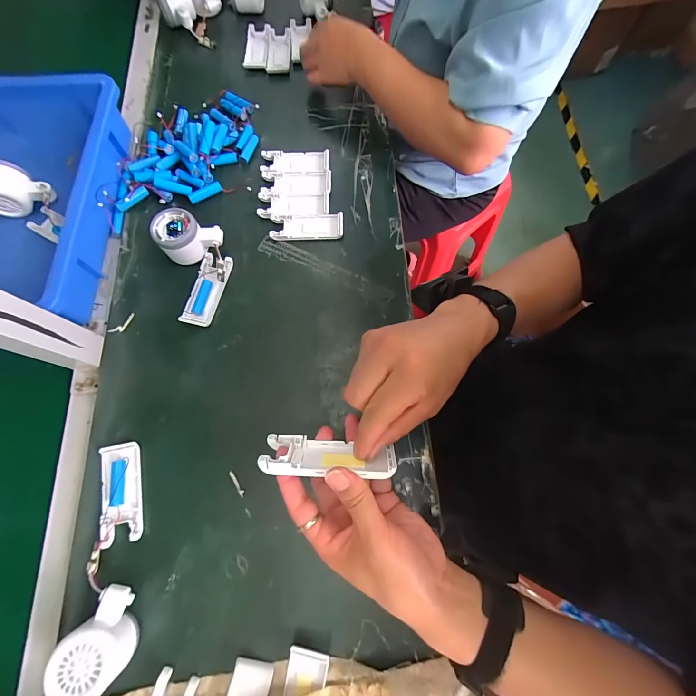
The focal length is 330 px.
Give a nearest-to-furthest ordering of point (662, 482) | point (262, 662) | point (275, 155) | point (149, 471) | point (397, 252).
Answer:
point (662, 482) → point (262, 662) → point (149, 471) → point (397, 252) → point (275, 155)

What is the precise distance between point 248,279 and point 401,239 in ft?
0.750

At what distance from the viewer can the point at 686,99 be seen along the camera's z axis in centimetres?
126.6

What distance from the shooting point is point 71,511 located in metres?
0.384

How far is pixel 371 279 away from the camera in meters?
0.464

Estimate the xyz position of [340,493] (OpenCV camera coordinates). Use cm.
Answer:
(-0.6, 10.5, 24.0)

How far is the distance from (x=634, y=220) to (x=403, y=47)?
461 mm

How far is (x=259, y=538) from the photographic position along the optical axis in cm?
37.1

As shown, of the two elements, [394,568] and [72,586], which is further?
[72,586]

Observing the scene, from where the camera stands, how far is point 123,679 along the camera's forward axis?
0.335m

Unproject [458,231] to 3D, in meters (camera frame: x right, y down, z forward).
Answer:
(0.285, -0.301, 0.852)

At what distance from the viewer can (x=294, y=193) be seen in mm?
507

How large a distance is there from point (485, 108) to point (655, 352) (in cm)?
34.6

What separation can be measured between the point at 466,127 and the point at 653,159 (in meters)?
1.543

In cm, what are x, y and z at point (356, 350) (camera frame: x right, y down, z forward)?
(1.2, 0.3, 43.6)

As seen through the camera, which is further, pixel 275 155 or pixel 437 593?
pixel 275 155

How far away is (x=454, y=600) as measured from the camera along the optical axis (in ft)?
0.794

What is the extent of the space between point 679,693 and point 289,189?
2.122 feet

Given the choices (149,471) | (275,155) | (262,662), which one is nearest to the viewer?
(262,662)

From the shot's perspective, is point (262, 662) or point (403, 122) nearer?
point (262, 662)

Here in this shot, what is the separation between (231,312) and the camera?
18.09 inches

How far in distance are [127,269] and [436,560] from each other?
1.673ft

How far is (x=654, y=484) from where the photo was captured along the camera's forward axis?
9.15 inches
